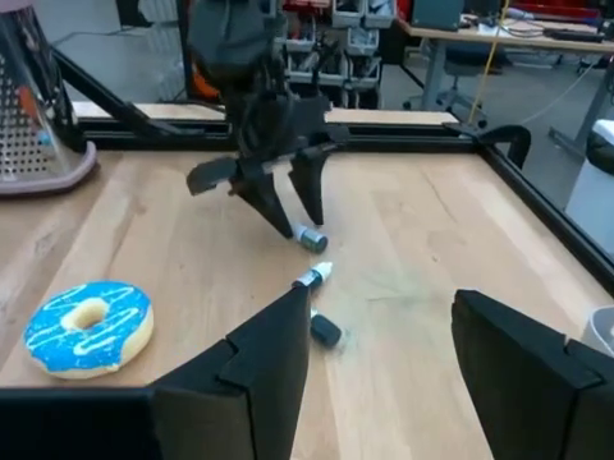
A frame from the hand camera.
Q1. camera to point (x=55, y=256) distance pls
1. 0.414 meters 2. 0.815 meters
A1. 1. 0.414 meters

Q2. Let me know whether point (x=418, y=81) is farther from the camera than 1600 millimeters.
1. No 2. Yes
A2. 2. Yes

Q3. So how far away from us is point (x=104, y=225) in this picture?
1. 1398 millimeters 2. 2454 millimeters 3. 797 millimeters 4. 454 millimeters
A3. 4. 454 millimeters

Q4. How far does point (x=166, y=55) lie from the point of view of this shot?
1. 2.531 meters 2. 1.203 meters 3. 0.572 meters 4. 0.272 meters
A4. 1. 2.531 meters

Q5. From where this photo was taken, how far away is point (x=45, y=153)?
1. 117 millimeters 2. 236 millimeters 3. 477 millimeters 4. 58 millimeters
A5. 3. 477 millimeters

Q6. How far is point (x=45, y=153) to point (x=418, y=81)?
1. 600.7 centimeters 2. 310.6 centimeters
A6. 2. 310.6 centimeters

